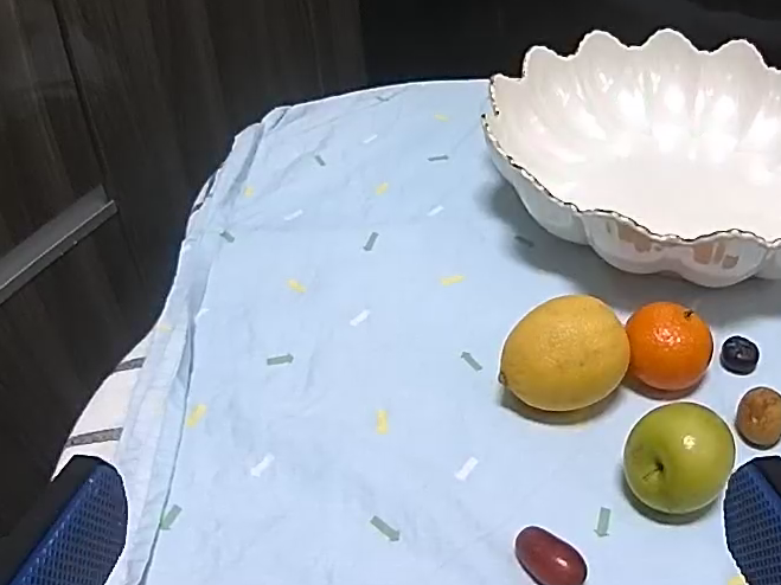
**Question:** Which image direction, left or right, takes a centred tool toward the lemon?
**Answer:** Right

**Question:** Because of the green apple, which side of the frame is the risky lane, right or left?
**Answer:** Right

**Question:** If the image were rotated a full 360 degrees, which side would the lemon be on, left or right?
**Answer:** Right

